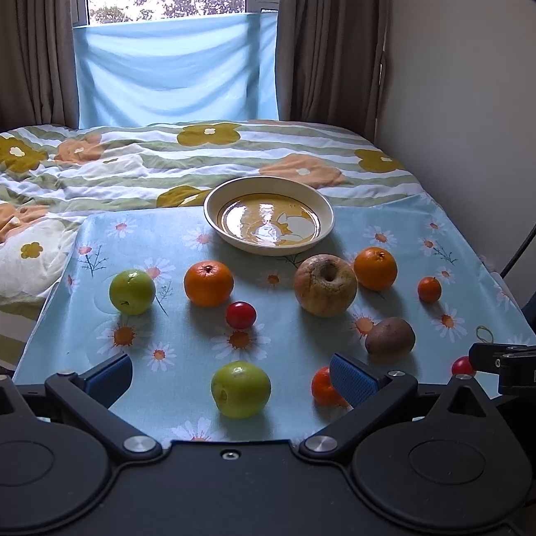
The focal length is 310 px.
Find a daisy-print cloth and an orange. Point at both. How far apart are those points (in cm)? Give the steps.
Daisy-print cloth: at (177, 345), depth ≈ 33.0 cm
Orange: at (209, 280), depth ≈ 34.2 cm
Gap in the image plane ≈ 7.9 cm
Depth gap = 34.2 − 33.0 = 1.2 cm
Total distance = √(gap in the image plane² + depth gap²) = √(7.9² + 1.2²) = 8.0 cm
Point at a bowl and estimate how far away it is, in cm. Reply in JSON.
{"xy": [273, 216], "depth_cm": 48.1}
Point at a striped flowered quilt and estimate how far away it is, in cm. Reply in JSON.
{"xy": [14, 196], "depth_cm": 89.3}
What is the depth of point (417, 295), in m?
0.374
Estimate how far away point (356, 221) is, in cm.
48.8
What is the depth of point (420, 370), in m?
0.298
